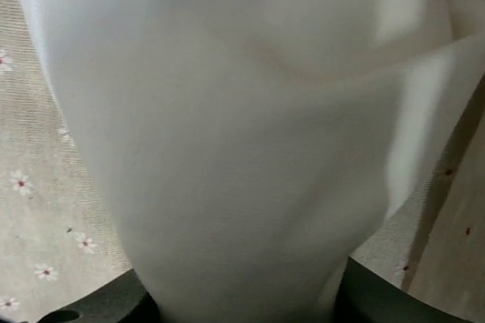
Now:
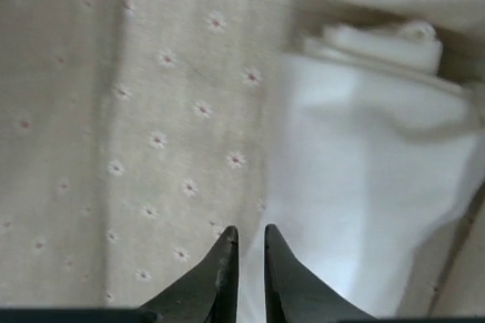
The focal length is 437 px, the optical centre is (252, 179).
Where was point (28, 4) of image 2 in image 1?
out of view
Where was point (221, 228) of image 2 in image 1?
[87, 232]
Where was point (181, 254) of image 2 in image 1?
[46, 272]
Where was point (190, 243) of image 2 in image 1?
[52, 257]
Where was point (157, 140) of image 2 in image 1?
out of view
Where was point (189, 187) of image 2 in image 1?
[19, 182]
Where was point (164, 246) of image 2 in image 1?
[20, 265]
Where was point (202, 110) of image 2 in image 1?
out of view
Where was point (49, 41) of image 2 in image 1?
out of view
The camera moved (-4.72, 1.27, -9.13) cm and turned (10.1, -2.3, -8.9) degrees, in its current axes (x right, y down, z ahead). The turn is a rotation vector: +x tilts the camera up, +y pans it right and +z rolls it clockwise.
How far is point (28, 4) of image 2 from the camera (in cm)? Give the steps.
In image 1: out of view, so can't triangulate
Depth by eye: about 16.0 cm
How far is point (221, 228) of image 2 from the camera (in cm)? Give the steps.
In image 1: (87, 232)
Lens distortion: small
Without the rotation = (87, 232) rotated by (-10.1, 2.3, 8.9) degrees = (89, 285)
Disparity in x = 89 - 221 = -132 px
Pixels from centre = 89 - 252 = -163 px
Depth = (focal length * move right - pixels from centre * move ahead) / disparity = (437 * (-4.72) - (-163) * (-9.13)) / (-132) = (-2062.64 - 1488.19) / (-132) = -3550.83 / (-132) = 26.9 cm
